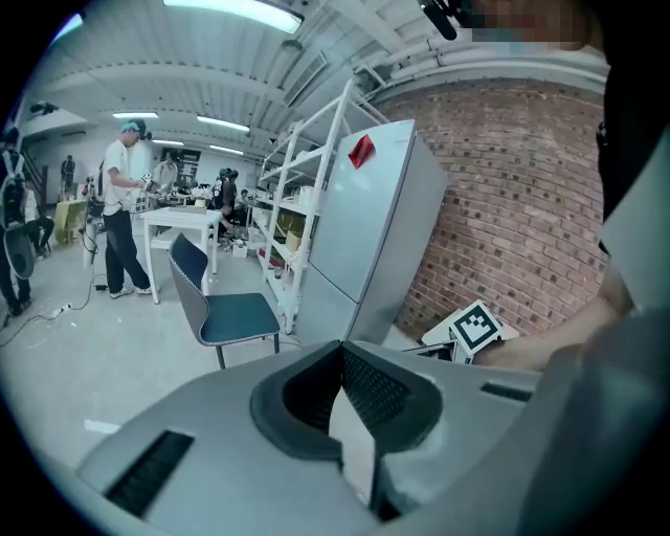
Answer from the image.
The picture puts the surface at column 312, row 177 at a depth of 183.2 cm.
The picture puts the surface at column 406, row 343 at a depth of 108.7 cm.
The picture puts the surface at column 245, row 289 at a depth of 170.2 cm.
